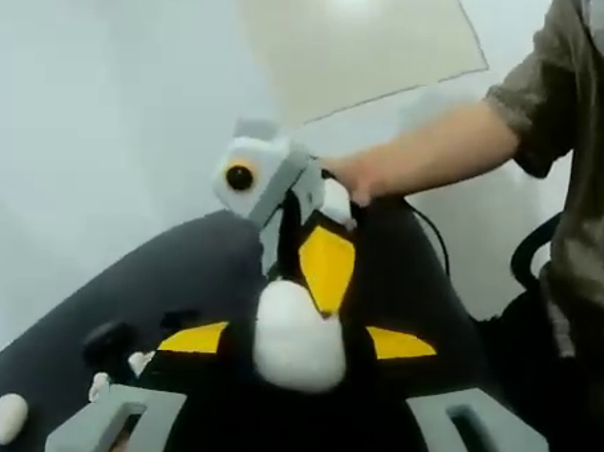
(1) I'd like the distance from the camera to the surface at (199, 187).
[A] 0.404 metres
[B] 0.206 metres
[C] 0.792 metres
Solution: C
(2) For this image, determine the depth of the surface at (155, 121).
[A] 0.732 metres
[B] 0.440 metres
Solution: A
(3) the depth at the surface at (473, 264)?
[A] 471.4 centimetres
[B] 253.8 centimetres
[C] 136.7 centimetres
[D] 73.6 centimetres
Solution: D
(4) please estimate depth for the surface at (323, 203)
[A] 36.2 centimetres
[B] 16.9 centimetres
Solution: B
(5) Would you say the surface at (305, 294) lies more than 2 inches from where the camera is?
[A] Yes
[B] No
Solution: A
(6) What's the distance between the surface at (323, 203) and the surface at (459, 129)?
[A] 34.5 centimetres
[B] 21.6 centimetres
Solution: B
